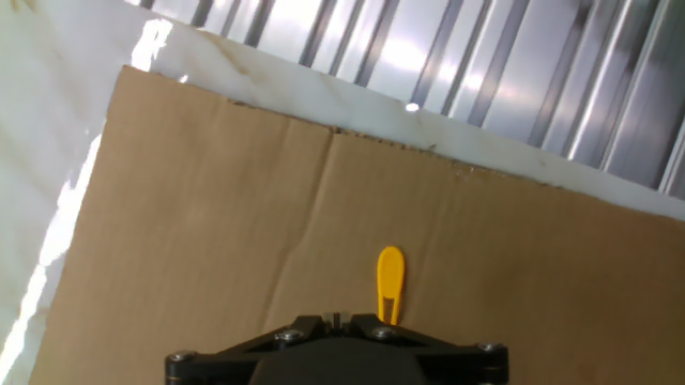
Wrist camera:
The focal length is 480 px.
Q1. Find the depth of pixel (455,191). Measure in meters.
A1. About 0.308 meters.

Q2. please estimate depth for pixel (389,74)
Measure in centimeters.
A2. About 32.3 centimeters.

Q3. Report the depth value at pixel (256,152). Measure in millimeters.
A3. About 317 millimeters.

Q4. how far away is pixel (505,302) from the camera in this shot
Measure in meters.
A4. About 0.302 meters.

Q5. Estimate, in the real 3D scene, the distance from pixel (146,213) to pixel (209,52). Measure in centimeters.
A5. About 11.6 centimeters.

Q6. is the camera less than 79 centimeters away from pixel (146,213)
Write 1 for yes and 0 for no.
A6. 1

